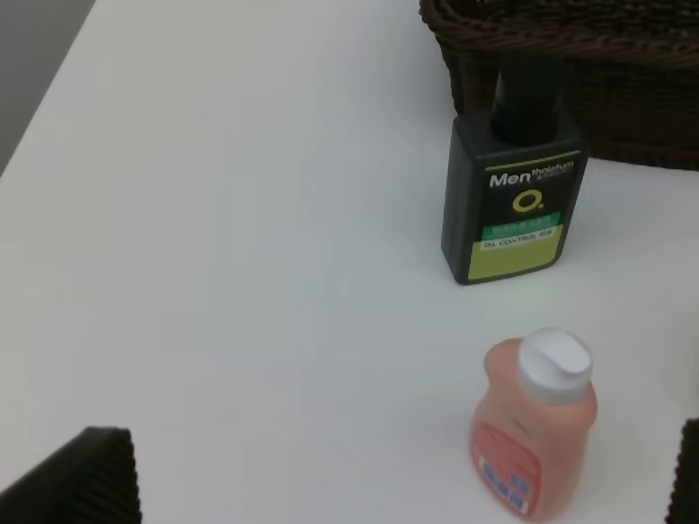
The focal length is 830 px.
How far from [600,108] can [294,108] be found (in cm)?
22.8

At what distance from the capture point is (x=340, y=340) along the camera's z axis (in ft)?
1.652

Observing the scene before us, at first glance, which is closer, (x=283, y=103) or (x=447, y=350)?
(x=447, y=350)

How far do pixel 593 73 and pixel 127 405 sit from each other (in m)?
0.350

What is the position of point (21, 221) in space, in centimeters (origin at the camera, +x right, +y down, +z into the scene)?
(-22.1, -2.7, 57.2)

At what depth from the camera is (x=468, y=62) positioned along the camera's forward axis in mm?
522

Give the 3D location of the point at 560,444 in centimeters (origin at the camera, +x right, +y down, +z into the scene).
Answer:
(9.6, 8.3, 37.6)

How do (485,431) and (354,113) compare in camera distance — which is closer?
(485,431)

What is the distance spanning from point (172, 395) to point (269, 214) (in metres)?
0.146

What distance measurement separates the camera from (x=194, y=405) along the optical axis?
1.572ft

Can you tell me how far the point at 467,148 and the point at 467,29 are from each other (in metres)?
0.098

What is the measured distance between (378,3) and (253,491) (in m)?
0.450

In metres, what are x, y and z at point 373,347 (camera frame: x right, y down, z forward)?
(0.014, 0.052, 0.500)

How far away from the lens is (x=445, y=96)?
64.3 centimetres

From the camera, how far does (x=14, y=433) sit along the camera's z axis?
0.473 meters

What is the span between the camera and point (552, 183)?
46.9 centimetres

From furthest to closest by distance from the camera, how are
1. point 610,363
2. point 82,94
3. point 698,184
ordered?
point 82,94, point 698,184, point 610,363

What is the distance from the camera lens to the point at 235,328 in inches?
20.14

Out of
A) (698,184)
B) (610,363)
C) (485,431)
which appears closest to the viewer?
(485,431)

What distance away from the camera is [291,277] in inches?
21.08

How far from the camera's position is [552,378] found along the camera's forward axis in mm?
360

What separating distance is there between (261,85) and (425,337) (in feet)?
0.876

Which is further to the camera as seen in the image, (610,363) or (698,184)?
(698,184)
